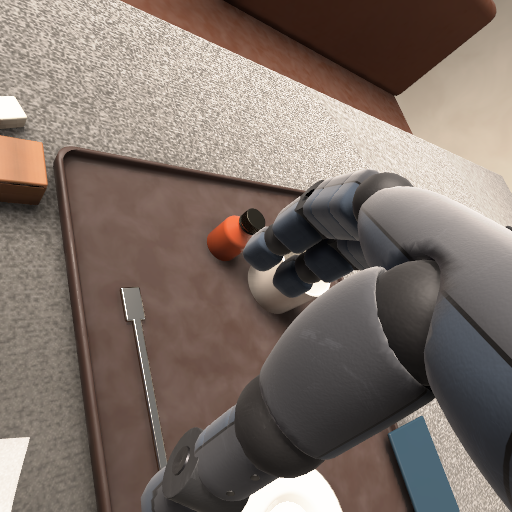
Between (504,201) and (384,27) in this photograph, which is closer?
(384,27)

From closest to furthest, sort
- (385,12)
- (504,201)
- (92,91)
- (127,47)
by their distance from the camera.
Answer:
(92,91)
(127,47)
(385,12)
(504,201)

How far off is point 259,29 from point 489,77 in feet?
6.184

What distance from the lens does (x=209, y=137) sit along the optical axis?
29.22 inches

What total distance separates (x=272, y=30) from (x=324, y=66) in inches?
12.10

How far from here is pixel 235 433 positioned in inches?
3.56

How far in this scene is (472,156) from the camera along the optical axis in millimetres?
2694

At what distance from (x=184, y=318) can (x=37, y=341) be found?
17.4 centimetres

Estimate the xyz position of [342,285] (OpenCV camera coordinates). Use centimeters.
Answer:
(1.7, 0.6, 7.9)

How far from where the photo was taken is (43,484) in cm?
37.2

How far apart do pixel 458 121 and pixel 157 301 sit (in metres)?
2.884

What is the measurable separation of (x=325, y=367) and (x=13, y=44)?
0.674 m

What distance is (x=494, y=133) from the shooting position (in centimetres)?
259.8

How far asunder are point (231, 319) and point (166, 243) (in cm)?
14.2

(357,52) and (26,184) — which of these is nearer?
(26,184)

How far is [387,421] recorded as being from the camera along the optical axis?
7.4cm

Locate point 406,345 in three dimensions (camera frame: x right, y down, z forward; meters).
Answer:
(0.025, 0.015, 0.068)

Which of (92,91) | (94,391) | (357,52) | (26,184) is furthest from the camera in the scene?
(357,52)

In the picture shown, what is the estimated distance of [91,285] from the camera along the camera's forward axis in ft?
1.545

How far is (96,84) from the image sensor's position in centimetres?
62.3

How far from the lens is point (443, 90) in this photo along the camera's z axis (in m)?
2.844

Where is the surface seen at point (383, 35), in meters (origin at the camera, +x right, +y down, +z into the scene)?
(0.570, -0.986, 1.802)
